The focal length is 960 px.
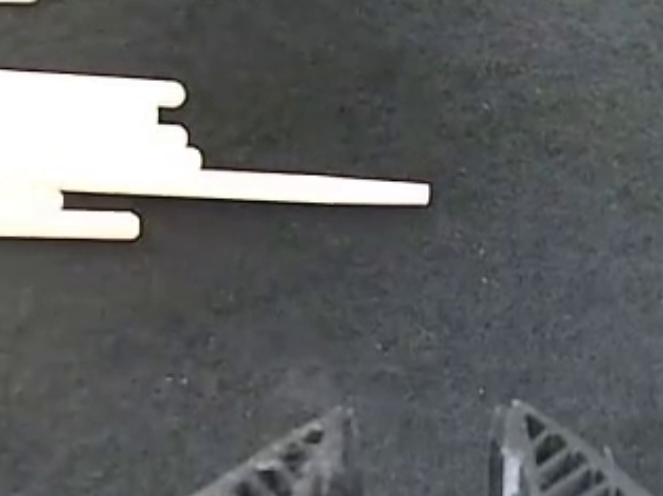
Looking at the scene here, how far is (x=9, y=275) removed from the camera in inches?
8.96

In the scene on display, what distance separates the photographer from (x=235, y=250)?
0.23 meters

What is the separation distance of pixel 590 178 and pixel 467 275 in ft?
0.14

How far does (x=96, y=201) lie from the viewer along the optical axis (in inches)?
9.21

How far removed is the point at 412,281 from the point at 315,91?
5.7 centimetres

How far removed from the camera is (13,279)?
227mm

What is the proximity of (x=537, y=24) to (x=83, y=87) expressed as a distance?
0.391ft

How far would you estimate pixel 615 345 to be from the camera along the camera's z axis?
228 mm

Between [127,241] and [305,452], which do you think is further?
[127,241]

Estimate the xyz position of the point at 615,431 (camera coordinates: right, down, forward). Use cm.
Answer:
(6.7, 4.4, 22.1)

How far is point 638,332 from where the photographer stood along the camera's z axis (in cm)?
23.0

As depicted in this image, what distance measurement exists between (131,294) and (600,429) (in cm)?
11.4

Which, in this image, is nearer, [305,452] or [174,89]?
[305,452]

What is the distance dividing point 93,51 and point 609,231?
0.450 feet

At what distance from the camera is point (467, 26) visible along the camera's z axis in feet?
0.84

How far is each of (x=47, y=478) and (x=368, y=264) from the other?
0.09 meters

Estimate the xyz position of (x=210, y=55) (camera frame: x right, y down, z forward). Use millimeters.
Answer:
(-31, -49, 250)

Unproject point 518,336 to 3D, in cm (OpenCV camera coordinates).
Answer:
(4.5, 2.1, 22.8)

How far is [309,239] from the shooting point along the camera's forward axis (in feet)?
0.77

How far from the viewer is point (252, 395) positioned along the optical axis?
0.720ft

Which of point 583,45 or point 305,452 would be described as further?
point 583,45
